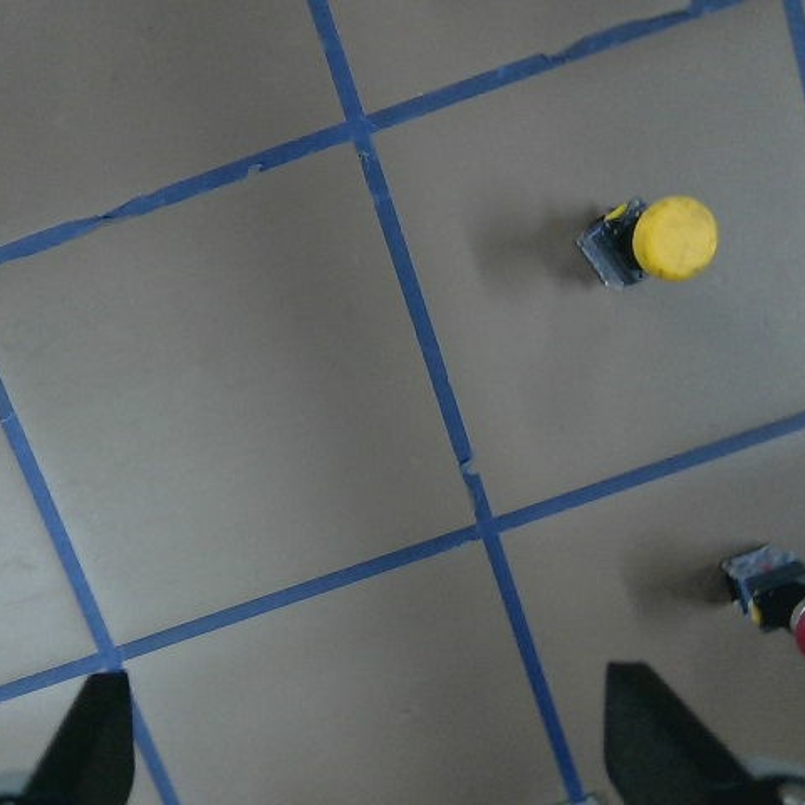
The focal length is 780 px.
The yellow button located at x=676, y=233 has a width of four centimetres.
